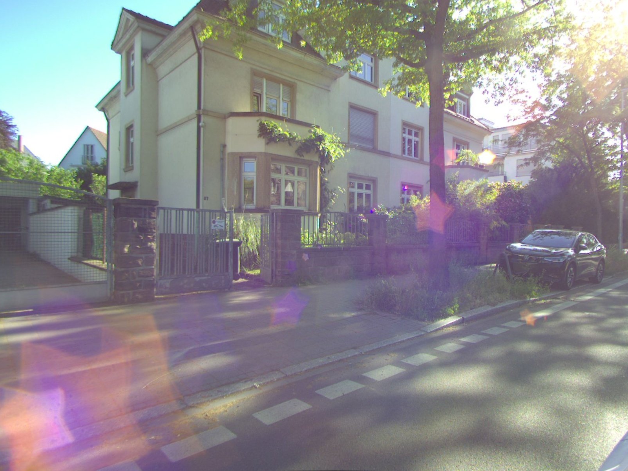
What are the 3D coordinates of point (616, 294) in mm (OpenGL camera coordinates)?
(7498, -1413, -9293)

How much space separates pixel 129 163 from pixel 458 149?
1865cm

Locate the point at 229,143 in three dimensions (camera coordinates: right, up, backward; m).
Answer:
(-2.91, 3.07, -13.60)

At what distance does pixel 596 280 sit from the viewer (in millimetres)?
12018

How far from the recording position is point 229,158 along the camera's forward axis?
13574mm

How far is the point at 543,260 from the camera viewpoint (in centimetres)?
1038

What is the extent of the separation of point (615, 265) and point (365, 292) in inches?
471

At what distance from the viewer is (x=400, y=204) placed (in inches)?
797

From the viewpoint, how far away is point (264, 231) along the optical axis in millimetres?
10147

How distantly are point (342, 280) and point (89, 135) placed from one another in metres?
56.2

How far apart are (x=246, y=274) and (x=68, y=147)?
2160 inches

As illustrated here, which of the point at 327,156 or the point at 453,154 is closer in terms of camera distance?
the point at 327,156

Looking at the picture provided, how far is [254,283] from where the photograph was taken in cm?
951

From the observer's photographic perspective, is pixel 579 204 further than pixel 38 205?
Yes

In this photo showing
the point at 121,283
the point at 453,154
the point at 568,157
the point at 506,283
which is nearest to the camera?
the point at 121,283

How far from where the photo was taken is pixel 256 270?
11.1 m

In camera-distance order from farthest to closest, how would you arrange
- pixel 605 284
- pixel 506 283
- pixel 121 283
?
pixel 605 284, pixel 506 283, pixel 121 283

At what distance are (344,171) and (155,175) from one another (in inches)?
316

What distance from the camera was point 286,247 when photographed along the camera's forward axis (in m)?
9.37

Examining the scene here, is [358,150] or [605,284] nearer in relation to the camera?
[605,284]

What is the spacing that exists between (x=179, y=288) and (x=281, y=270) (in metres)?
2.38

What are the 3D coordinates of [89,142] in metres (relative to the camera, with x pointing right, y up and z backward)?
(-30.55, 12.22, -54.60)

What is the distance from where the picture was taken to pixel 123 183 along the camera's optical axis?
52.7 ft
